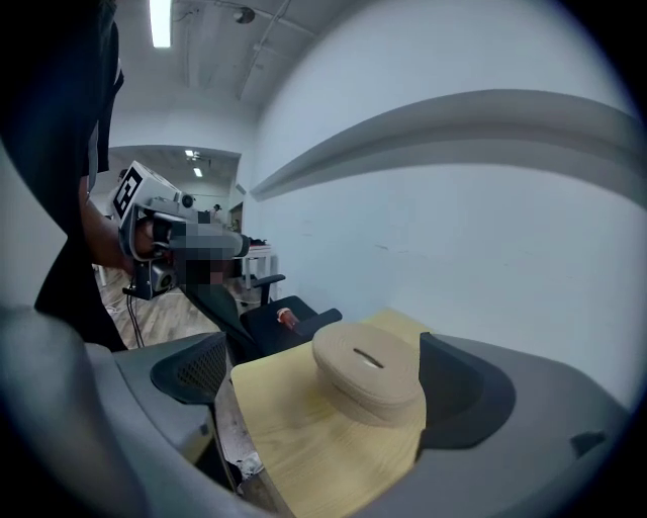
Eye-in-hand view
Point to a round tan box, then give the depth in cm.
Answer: column 367, row 369, 22 cm
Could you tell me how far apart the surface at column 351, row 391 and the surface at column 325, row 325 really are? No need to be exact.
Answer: 45 cm
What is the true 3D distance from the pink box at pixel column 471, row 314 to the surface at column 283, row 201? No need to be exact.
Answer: no pink box in view
